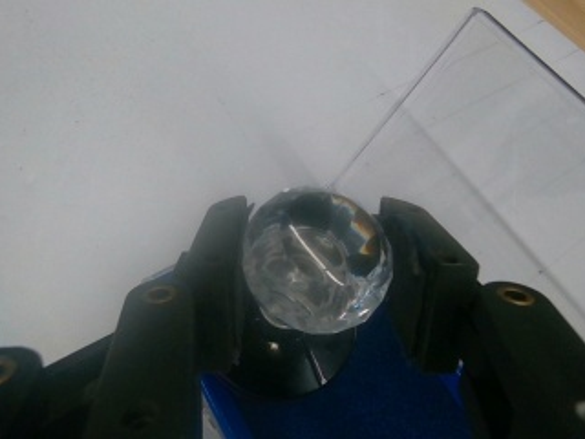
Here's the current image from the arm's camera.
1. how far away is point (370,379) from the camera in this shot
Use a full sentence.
Along the camera's viewing axis, point (370,379) is 14.0 cm out.
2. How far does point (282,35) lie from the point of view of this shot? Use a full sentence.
From where the picture was taken, point (282,35) is about 23.3 cm away.
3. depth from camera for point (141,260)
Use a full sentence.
The estimated depth of point (141,260) from the camera is 16.1 cm.
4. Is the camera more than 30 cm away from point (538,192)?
nope
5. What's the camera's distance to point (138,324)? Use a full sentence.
Point (138,324) is at a depth of 6.3 cm.
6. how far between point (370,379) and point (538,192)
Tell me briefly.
Straight-line distance, point (370,379) to point (538,192): 14.0 cm.
